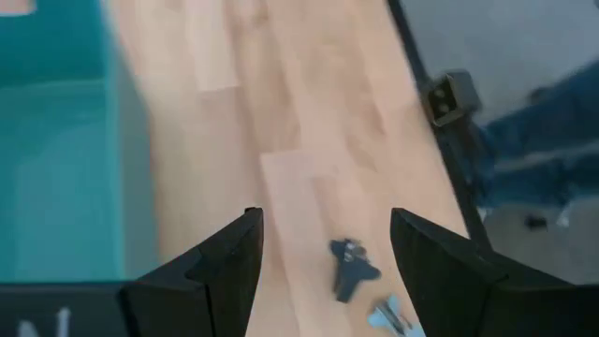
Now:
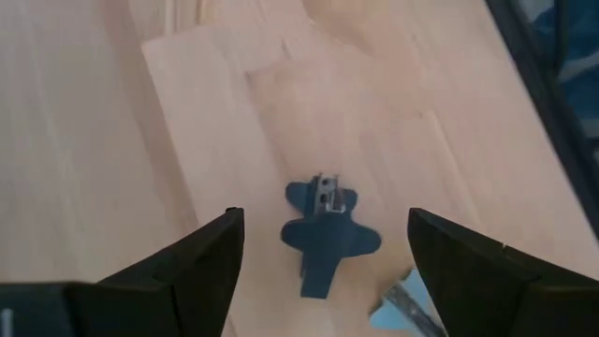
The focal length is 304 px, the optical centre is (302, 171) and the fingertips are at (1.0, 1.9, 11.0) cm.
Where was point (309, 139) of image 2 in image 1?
[344, 218]
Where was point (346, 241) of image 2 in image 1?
[361, 273]
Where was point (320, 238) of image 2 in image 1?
[347, 270]
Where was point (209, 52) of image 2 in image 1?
[296, 165]
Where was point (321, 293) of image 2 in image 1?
[345, 300]
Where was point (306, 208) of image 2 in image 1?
[341, 255]
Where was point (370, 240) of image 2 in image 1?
[377, 274]
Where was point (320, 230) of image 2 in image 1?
[348, 266]
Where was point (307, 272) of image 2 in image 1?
[340, 287]
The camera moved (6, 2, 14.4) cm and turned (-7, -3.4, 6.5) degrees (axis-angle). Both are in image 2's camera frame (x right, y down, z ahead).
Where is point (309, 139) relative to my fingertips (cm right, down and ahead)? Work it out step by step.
Same point in image 1: (344, 218)
Lens distortion: small
Without the rotation = (344, 218) rotated by (7, 3.4, -6.5) degrees = (365, 175)
Shift in x = 365 - 309 = 56 px
Pixels from centre = 365 - 302 = 63 px
Depth = (focal length * move right - pixels from centre * move ahead) / shift = (304 * 6 - 63 * 14.4) / 56 = (1824 - 907.2) / 56 = 916.8 / 56 = 16.4 cm
Right of the camera = (x - centre x) * depth / focal length = (309 - 302) * 16.4 / 304 = 0.4 cm
Down from the camera = (y - centre y) * depth / focal length = (139 - 171) * 16.4 / 304 = -1.7 cm
Offset = (right, down, depth) - fingertips = (0.4, -1.7, 16.4) - (1.0, 1.9, 11.0) = (-0.6, -3.6, 5.4) cm
Between the fingers? no
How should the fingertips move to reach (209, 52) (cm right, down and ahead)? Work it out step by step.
Same point in image 1: (296, 165)
Lens distortion: small
Without the rotation = (296, 165) rotated by (7, 3.4, -6.5) degrees = (311, 127)
Shift in x = 311 - 209 = 102 px
Pixels from centre = 311 - 302 = 9 px
Depth = (focal length * move right - pixels from centre * move ahead) / shift = (304 * 6 - 9 * 14.4) / 102 = (1824 - 129.6) / 102 = 1694.4 / 102 = 16.6 cm
Right of the camera = (x - centre x) * depth / focal length = (209 - 302) * 16.6 / 304 = -5.1 cm
Down from the camera = (y - centre y) * depth / focal length = (52 - 171) * 16.6 / 304 = -6.5 cm
Offset = (right, down, depth) - fingertips = (-5.1, -6.5, 16.6) - (1.0, 1.9, 11.0) = (-6.1, -8.4, 5.6) cm
Between the fingers? no
